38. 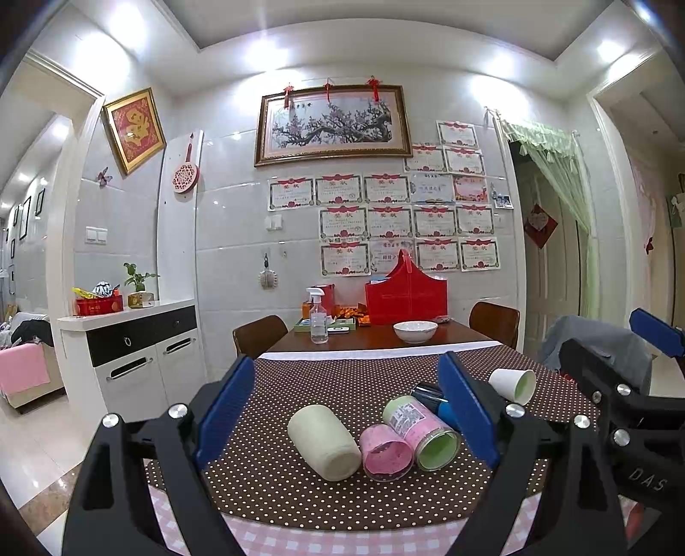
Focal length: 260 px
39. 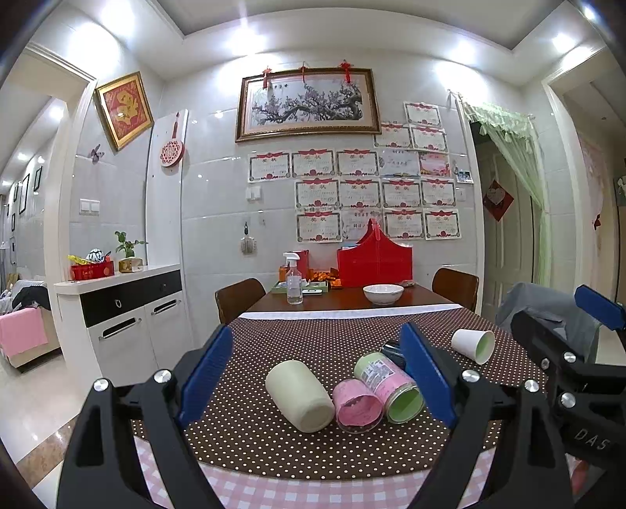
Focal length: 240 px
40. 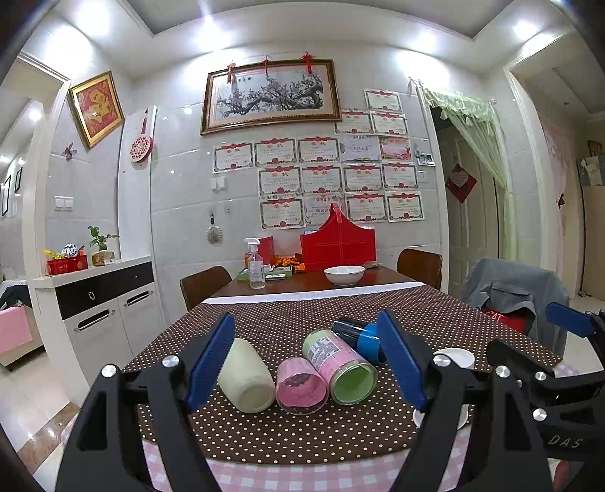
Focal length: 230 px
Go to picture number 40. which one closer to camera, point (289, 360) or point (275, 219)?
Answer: point (289, 360)
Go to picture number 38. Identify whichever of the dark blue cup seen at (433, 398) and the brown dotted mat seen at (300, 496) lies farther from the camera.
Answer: dark blue cup
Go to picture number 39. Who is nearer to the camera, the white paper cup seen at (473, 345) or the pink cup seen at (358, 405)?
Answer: pink cup
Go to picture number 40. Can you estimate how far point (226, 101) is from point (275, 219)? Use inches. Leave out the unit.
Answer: 38.0
